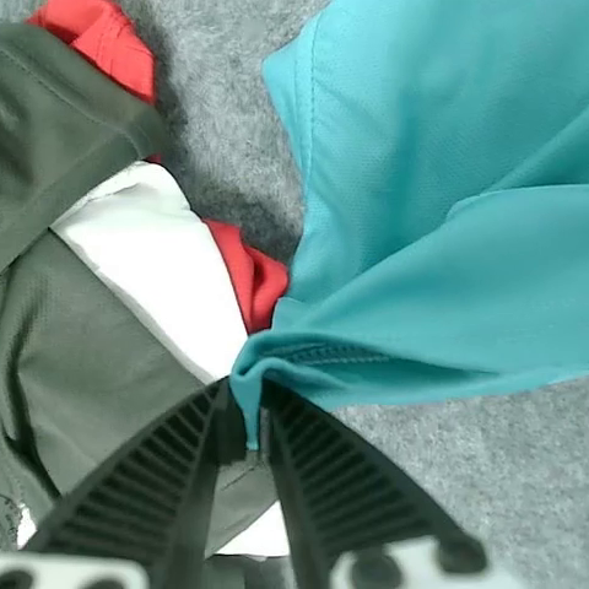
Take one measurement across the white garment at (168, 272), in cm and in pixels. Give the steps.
Actual span ~ 3.3 cm
Opposite edges: (130, 308), (210, 234)
Apparent span = sqrt((210 - 130)**2 + (308 - 234)**2) = 109 px
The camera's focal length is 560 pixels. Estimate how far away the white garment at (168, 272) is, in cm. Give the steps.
Distance from the camera = focal length * actual span / apparent span = 560 * 3.3 / 109 = 17.0 cm
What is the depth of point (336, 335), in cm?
13.1
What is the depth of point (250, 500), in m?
0.154
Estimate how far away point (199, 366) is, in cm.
16.5
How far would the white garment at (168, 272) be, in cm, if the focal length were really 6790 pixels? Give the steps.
Distance from the camera = focal length * actual span / apparent span = 6790 * 3.3 / 109 = 205.6 cm
